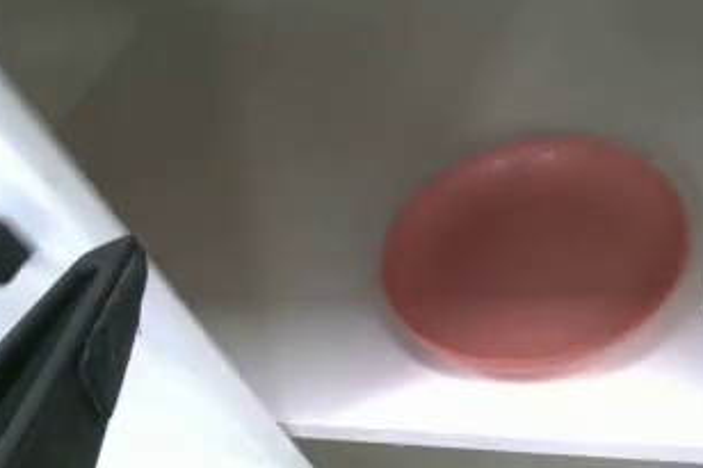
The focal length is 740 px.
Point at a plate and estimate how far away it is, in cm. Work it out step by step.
Pixel: (535, 249)
Endpoints: (382, 260), (688, 260)
Size in pixels = 688 - 382 = 306 px
Real size ≈ 16.8 cm
Distance = focal length · real size / size in pixels = 740 · 16.8 / 306 = 40.6 cm
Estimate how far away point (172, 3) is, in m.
0.792
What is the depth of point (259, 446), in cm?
39.7
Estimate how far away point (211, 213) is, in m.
0.552
